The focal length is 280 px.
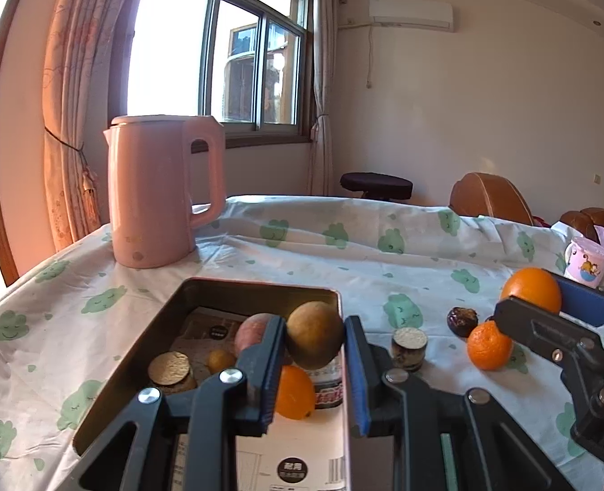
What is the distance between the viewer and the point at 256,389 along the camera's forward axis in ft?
0.239

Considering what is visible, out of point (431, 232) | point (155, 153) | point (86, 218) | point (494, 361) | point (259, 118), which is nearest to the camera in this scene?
point (494, 361)

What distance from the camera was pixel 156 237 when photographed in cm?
34.9

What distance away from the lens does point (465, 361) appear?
0.680 ft

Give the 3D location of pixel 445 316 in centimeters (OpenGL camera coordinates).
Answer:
(16.2, -8.0, -27.3)

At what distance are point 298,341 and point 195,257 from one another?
0.324 meters

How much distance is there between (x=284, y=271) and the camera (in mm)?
361

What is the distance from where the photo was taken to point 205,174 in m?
1.356

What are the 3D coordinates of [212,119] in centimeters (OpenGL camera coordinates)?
(-12.8, 17.8, -34.6)

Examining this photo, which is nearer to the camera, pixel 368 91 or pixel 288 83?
pixel 288 83

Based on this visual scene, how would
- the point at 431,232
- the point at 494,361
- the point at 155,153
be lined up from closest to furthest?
1. the point at 494,361
2. the point at 155,153
3. the point at 431,232

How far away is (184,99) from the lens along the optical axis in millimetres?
1195

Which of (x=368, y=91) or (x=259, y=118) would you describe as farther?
(x=368, y=91)

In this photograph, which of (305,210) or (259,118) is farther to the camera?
(259,118)

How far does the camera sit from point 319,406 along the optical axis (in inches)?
6.75

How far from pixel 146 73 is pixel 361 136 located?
196.7 centimetres

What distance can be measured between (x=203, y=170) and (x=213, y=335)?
4.208 ft

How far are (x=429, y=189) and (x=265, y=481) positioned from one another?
2.587 m

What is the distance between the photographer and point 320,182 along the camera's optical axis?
2384 mm

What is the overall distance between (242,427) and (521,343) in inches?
4.42

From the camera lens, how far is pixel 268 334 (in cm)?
10.2

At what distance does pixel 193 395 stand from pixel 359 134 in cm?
265.0

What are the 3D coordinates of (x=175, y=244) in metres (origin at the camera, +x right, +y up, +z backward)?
(-0.186, 0.002, -0.374)
